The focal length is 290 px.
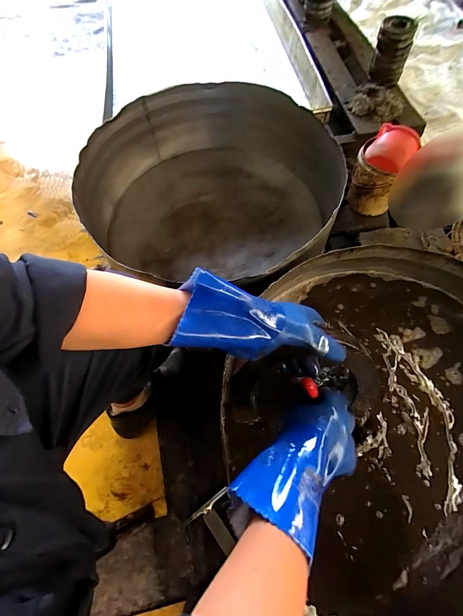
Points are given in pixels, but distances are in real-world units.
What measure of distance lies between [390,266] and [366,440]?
1.119ft

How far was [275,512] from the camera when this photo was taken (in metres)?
0.263

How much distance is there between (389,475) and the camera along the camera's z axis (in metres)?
0.445

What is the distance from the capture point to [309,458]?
0.306m

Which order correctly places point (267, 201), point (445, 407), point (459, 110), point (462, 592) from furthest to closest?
point (459, 110), point (267, 201), point (445, 407), point (462, 592)

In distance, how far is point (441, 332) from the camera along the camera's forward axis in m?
0.534

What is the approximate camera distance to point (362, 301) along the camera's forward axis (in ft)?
1.878

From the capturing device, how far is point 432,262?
542 mm

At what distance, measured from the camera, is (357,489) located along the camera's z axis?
441 mm

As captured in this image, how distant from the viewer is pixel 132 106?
2.361ft

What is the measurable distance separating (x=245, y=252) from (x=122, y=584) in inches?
31.68

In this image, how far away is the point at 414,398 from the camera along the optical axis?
19.22 inches

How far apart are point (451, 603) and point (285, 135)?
3.129 ft

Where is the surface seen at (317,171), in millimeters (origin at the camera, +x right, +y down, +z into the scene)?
(218, -347, 746)

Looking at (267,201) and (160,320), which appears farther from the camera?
(267,201)

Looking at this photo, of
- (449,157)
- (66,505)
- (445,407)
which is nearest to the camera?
(66,505)

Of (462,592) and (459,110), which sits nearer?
(462,592)

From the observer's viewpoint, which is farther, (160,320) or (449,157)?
(449,157)

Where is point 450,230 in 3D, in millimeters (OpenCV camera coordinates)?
(694, -245, 932)

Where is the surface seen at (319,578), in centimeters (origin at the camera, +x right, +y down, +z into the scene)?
(11.8, 36.4, 39.5)

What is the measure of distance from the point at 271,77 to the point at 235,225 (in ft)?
2.620

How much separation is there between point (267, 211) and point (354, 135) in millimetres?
499

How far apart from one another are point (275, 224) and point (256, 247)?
0.098m
